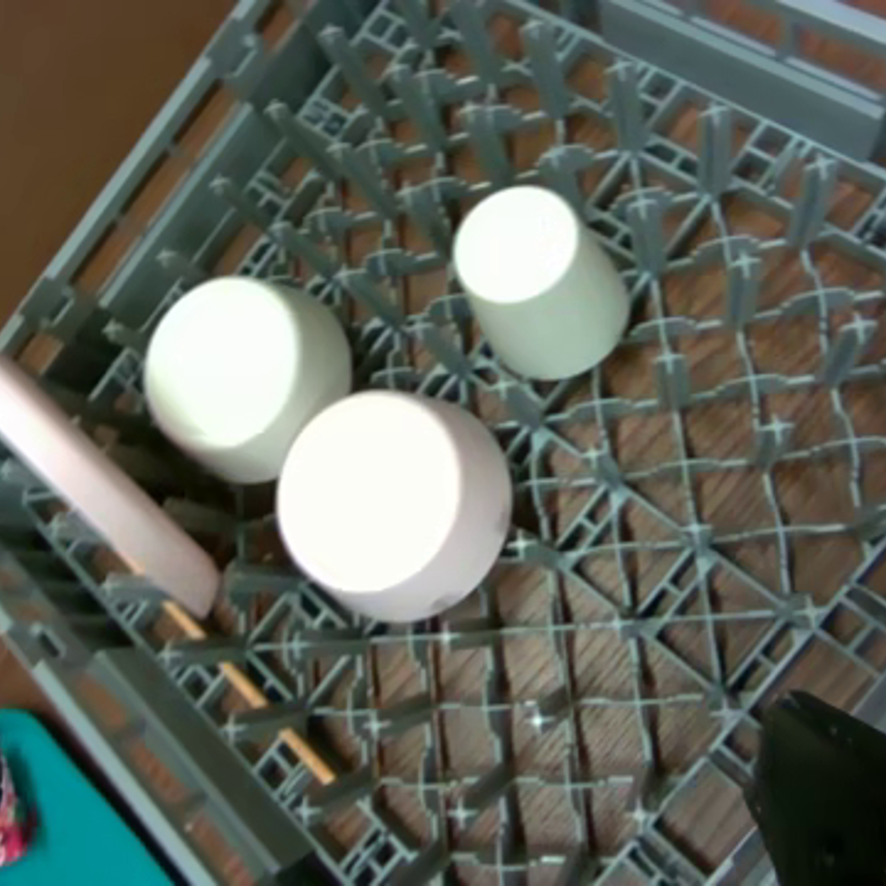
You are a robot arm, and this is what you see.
**Question:** Distance of the bowls located at <392, 500> from the lens? Give it in cm.
**Answer:** 37.0 centimeters.

**Question:** Quick one: depth of the cup located at <542, 279>? Give it in cm.
**Answer:** 34.7 centimeters.

**Question:** How wide do my fingers need to spread to hold the bowls located at <392, 500>? Give it in cm.
**Answer:** 11.2 centimeters.

**Question:** Measure the plate located at <75, 481> to the bowls located at <392, 500>, straight line. Give it in cm.
**Answer:** 13.9 centimeters.

